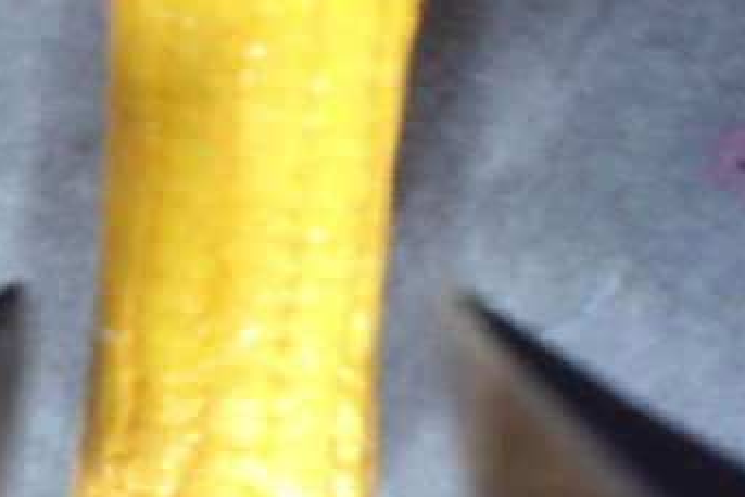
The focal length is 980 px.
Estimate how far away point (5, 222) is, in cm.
16.1
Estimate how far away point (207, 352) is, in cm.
12.0
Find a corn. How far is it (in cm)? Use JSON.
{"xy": [257, 166], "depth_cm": 11.8}
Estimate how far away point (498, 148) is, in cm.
15.1
